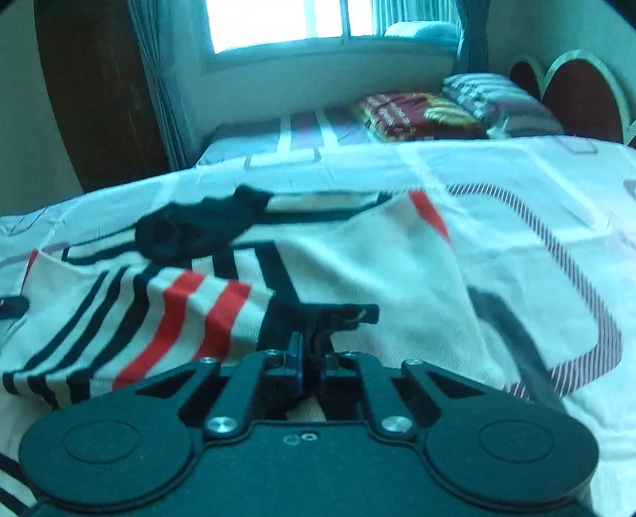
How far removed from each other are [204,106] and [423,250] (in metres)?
1.776

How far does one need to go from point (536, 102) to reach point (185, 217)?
5.252ft

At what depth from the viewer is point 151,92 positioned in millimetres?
1347

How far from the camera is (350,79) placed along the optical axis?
58.29 inches

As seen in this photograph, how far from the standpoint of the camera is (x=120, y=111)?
1.416 metres

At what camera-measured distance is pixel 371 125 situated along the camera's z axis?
1206 millimetres

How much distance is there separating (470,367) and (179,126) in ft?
5.912

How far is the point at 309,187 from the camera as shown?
32.5 cm

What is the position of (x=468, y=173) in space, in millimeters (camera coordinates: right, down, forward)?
(198, -124, 325)

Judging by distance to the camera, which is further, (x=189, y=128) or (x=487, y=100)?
(x=189, y=128)

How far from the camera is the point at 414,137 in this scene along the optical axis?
1.052 m

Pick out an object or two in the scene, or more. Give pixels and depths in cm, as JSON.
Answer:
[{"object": "striped pillow", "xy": [497, 100], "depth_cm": 99.2}, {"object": "bedsheet", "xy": [537, 191], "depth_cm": 28.7}, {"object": "folded dark red blanket", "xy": [417, 115], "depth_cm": 105.9}, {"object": "small crumpled black garment", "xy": [191, 231], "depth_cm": 27.2}]

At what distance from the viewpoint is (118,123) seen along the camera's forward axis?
4.825 feet

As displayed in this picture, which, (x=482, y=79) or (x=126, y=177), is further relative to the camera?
(x=126, y=177)

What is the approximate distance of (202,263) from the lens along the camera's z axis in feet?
0.789

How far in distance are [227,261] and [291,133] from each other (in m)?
1.295

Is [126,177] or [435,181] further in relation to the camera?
[126,177]

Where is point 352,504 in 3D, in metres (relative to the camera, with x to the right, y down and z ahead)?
(0.006, 0.038, 0.036)
